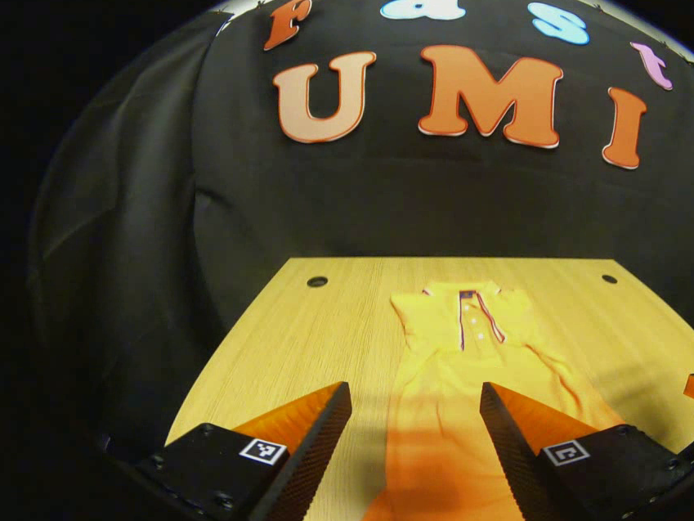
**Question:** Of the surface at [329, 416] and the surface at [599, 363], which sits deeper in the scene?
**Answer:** The surface at [599, 363]

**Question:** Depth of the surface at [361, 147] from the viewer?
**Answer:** 62.7 centimeters

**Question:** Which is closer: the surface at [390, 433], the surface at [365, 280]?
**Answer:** The surface at [390, 433]

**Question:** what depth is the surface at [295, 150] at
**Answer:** 66.7 centimeters

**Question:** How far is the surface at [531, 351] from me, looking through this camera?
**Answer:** 30.9 centimeters

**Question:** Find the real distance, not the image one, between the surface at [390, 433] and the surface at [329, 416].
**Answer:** 20.6 centimeters

